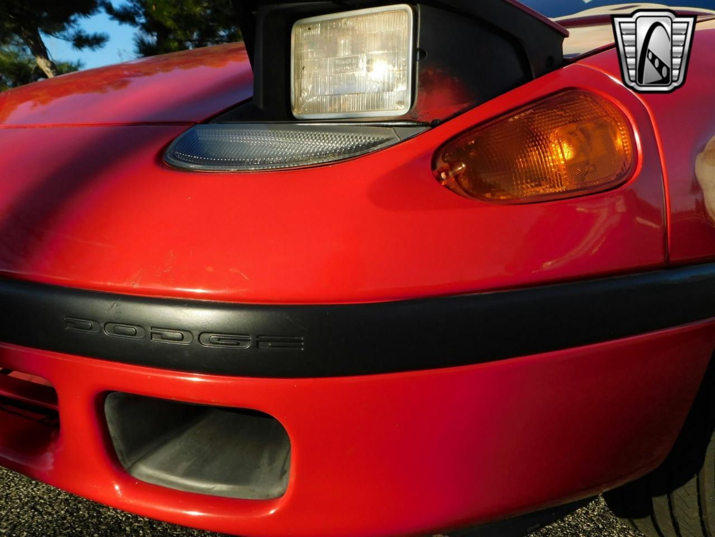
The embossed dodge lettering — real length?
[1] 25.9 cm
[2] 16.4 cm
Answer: 1
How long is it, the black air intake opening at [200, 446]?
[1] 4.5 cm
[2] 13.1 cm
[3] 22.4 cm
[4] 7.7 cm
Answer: 3
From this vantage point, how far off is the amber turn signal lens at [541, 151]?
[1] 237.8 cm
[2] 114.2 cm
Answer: 2
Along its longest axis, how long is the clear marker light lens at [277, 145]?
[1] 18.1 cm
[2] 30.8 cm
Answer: 2
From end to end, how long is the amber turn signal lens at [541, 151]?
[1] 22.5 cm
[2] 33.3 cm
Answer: 1
